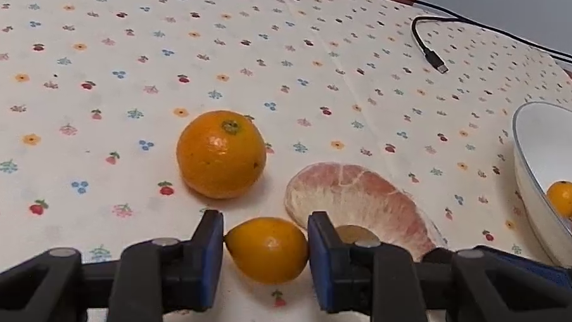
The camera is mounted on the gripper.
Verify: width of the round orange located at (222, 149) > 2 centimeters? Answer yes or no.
yes

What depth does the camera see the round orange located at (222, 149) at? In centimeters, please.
18.9 centimeters

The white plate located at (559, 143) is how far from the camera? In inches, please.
12.6 inches

